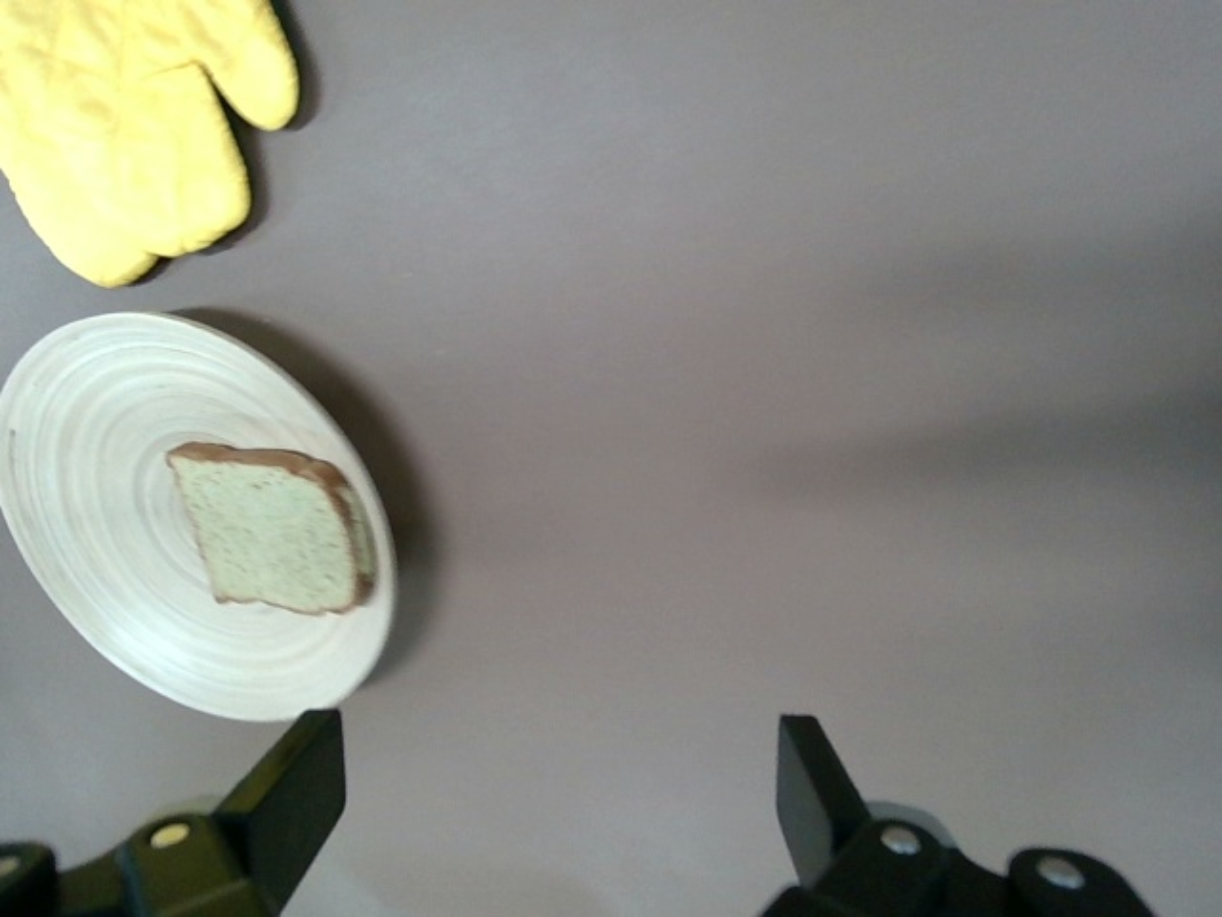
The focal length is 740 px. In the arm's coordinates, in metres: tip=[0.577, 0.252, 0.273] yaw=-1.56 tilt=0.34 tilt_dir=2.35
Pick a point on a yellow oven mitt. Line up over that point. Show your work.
Yellow oven mitt: pixel (121, 161)
Where the gripper would land: (711, 404)
Gap right in the picture ≈ -0.331 m
Gap up in the picture ≈ 0.134 m
Picture right, in the arm's axes = (cos(yaw), sin(yaw)) = (cos(-1.56), sin(-1.56)) = (0.011, -1.000)
Picture up, in the arm's axes = (-sin(yaw), cos(yaw)) = (1.000, 0.011)
Move = gap right · picture right + gap up · picture up = -0.331 · (0.011, -1.000) + 0.134 · (1.000, 0.011) = (0.130, 0.332) m
Goal = tip + move = (0.577, 0.252) + (0.130, 0.332) = (0.707, 0.584) m
Distance to move = √(0.130² + 0.332²) = 0.357 m
Already lined up (within 0.02 m)? 0.357 ≥ 0.02, so no
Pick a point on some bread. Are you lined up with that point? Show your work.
Bread: pixel (277, 516)
Where the gripper would land: (711, 404)
Gap right in the picture ≈ -0.262 m
Gap up in the picture ≈ -0.074 m
Picture right, in the arm's axes = (cos(yaw), sin(yaw)) = (cos(-1.56), sin(-1.56)) = (0.011, -1.000)
Picture up, in the arm's axes = (-sin(yaw), cos(yaw)) = (1.000, 0.011)
Move = gap right · picture right + gap up · picture up = -0.262 · (0.011, -1.000) + (-0.074) · (1.000, 0.011) = (-0.077, 0.261) m
Goal = tip + move = (0.577, 0.252) + (-0.077, 0.261) = (0.500, 0.513) m
Distance to move = √((-0.077)² + 0.261²) = 0.272 m
Lined up (within 0.02 m)? 0.272 ≥ 0.02, so no
